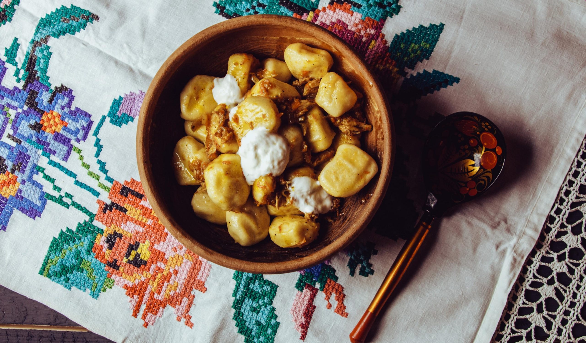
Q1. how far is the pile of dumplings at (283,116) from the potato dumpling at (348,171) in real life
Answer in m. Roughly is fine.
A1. about 0.06 m

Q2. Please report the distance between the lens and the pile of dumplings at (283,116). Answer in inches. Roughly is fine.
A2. about 15 in

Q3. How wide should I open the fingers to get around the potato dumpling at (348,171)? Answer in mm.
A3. about 30 mm

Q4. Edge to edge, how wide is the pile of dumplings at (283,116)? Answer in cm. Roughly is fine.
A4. about 14 cm

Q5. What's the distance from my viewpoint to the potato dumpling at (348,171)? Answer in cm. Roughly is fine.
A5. about 36 cm

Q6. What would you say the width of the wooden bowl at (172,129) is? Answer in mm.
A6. about 190 mm

